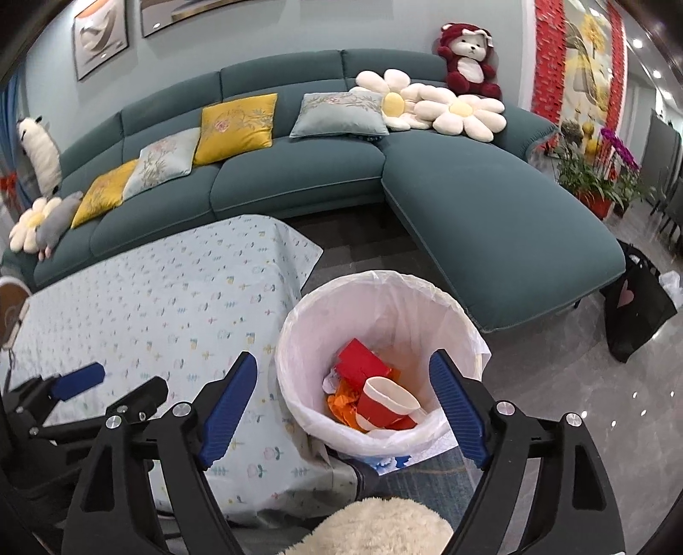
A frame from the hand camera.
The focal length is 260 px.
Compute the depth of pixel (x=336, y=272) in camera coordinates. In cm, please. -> 105.8
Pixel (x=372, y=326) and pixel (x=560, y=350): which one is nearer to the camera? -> pixel (x=372, y=326)
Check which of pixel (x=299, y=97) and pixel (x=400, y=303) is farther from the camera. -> pixel (x=299, y=97)
